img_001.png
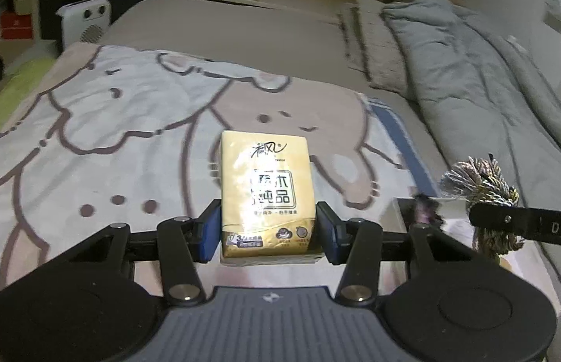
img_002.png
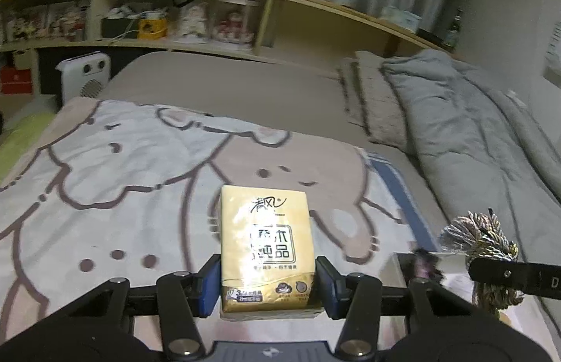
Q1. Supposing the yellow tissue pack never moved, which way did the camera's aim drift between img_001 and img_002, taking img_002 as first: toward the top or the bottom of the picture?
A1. the bottom

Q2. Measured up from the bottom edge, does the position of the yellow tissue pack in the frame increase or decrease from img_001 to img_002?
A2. decrease

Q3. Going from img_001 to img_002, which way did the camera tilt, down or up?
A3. up

